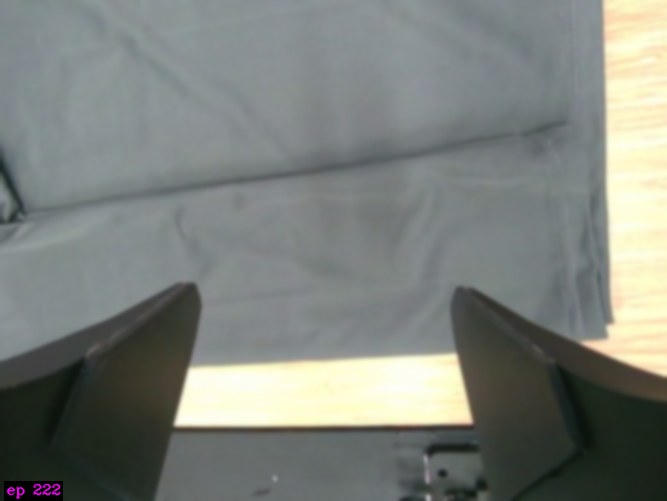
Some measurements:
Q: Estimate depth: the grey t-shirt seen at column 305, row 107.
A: 289 mm
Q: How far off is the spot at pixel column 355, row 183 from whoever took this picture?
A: 291 mm
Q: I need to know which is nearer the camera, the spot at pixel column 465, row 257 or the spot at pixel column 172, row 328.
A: the spot at pixel column 172, row 328
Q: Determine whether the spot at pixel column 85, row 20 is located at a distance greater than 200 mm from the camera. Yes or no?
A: yes
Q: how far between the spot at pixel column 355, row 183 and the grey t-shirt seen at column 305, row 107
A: 56 mm
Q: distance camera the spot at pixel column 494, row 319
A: 114 mm
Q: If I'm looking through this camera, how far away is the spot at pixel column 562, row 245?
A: 276 mm
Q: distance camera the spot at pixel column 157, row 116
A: 307 mm
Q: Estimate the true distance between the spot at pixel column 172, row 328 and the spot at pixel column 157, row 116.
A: 221 mm
